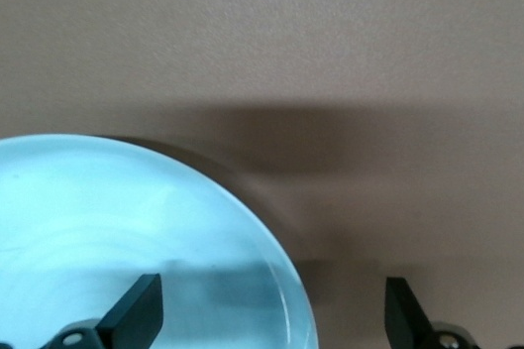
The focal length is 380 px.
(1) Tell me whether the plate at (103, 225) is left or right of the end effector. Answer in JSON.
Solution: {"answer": "left"}
